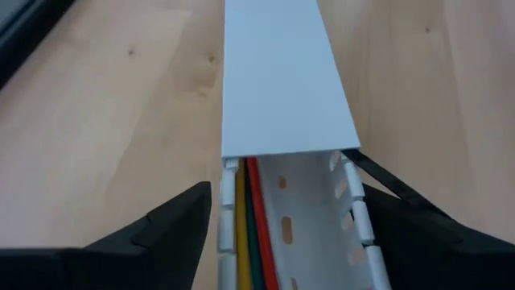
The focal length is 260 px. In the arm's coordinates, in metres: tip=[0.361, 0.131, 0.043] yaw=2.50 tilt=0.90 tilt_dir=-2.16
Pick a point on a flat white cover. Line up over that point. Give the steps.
Flat white cover: at (278, 80)
Where the gripper would land: (283, 212)
Error right in the picture ≈ -0.001 m
Error up in the picture ≈ 0.041 m
Picture right, in the arm's axes = (cos(yaw), sin(yaw)) = (cos(2.50), sin(2.50)) = (-0.801, 0.598)
Picture up, in the arm's axes = (-sin(yaw), cos(yaw)) = (-0.598, -0.801)
Move = error right * picture right + error up * picture up = -0.001 * (-0.801, 0.598) + 0.041 * (-0.598, -0.801) = (-0.024, -0.033) m
Target = tip + move = (0.361, 0.131) + (-0.024, -0.033) = (0.337, 0.098) m
Length of the move = sqrt((-0.024)^2 + (-0.033)^2) = 0.041 m
Lined up already (within 0.02 m)? 0.041 >= 0.02, so no
